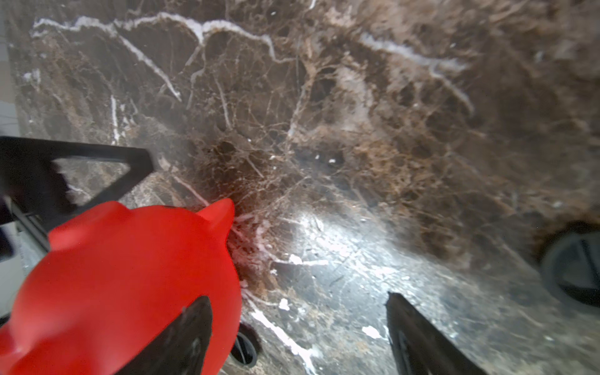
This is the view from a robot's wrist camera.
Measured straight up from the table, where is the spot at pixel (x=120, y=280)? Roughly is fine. Relative to the table, the height of the spot at pixel (x=120, y=280) is 8 cm.
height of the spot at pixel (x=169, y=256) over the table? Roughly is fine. The spot at pixel (x=169, y=256) is 6 cm above the table.
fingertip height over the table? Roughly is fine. The fingertips are 5 cm off the table.
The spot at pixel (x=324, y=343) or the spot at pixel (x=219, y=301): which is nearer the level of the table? The one that's lower is the spot at pixel (x=324, y=343).
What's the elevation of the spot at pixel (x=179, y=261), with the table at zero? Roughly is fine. Relative to the table, the height of the spot at pixel (x=179, y=261) is 6 cm.
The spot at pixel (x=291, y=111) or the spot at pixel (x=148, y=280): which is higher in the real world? Of the spot at pixel (x=291, y=111) and the spot at pixel (x=148, y=280), the spot at pixel (x=148, y=280) is higher.
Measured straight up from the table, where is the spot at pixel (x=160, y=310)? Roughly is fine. The spot at pixel (x=160, y=310) is 7 cm above the table.
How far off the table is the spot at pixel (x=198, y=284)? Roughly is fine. Measured up from the table, the spot at pixel (x=198, y=284) is at 5 cm.
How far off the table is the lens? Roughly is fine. The camera is 12 cm above the table.
